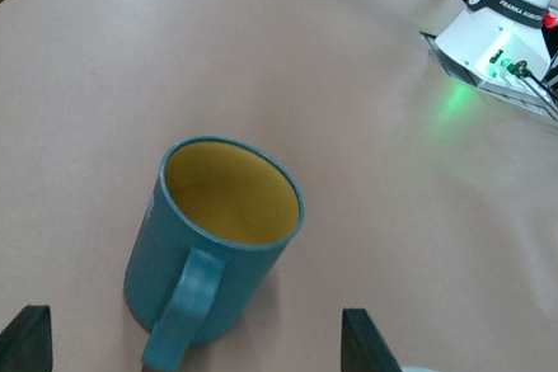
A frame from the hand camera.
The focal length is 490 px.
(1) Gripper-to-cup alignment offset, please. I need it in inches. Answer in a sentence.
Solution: The lateral and vertical move bringing the gripper in line with the cup is 0.2 inches right and 0.2 inches up.
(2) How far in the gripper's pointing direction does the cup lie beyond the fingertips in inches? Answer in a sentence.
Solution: Projected onto the approach axis, the distance from the fingertips to the cup comes to 2.3 inches.
